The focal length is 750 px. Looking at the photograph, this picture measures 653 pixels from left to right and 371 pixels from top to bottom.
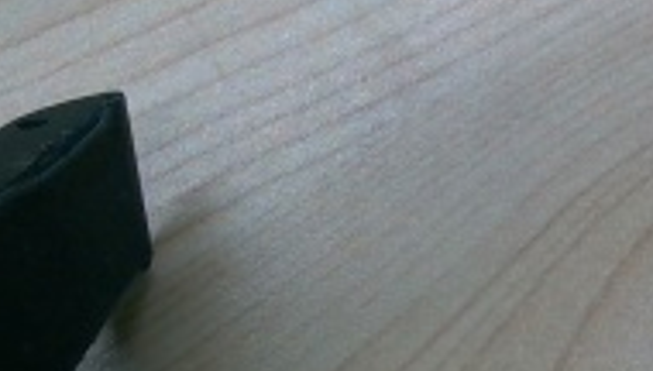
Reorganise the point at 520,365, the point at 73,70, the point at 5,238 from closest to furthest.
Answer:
the point at 5,238 < the point at 520,365 < the point at 73,70

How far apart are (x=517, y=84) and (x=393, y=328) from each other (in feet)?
0.12

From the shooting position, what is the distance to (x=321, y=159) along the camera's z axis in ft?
0.34

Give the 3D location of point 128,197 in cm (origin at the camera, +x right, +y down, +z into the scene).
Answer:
(-2.1, 0.1, 8.6)

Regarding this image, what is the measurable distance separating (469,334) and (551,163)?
0.03 metres

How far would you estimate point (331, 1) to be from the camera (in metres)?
0.11

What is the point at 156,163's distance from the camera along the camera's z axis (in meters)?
0.10

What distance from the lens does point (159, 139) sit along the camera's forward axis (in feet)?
0.35

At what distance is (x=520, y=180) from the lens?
9.7 cm

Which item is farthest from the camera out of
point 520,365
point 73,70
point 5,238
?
point 73,70

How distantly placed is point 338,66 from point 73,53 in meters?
0.04

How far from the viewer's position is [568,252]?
9.3 centimetres

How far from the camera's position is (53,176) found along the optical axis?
0.07m

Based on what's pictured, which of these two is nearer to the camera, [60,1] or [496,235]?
[496,235]

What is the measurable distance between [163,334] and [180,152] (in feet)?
0.08

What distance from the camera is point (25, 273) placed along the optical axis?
0.07m

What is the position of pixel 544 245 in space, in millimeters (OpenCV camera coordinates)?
(28, 8, 94)

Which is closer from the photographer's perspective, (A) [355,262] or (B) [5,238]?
(B) [5,238]

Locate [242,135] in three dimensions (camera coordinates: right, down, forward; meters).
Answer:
(-0.011, -0.007, 0.105)

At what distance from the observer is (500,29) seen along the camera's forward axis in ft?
0.34

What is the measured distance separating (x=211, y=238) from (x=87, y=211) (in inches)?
0.94

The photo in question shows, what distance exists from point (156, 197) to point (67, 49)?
27 mm
